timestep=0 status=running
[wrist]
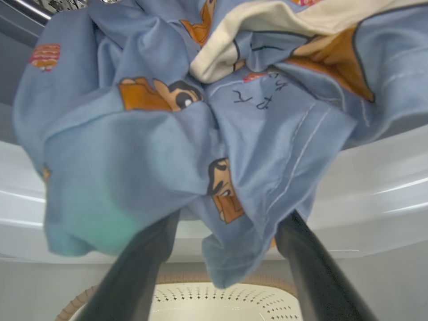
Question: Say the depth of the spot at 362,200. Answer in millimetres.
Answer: 154 mm

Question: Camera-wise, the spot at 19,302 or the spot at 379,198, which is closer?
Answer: the spot at 379,198

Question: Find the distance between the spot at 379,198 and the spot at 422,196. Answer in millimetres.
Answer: 26 mm

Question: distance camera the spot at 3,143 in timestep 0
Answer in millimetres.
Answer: 111 mm

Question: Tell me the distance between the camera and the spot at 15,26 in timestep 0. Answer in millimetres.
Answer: 129 mm

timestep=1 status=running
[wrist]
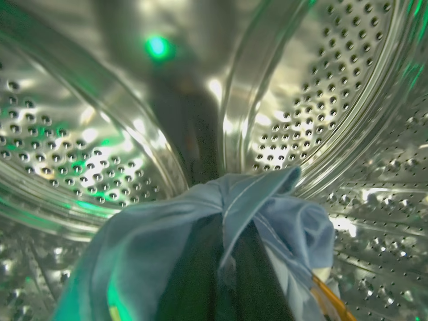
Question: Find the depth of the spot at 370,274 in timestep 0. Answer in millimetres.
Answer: 382 mm

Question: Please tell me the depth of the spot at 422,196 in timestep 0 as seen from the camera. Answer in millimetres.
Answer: 138 mm

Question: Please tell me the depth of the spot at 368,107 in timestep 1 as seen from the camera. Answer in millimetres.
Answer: 240 mm

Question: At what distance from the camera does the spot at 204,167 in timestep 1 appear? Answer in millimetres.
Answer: 265 mm

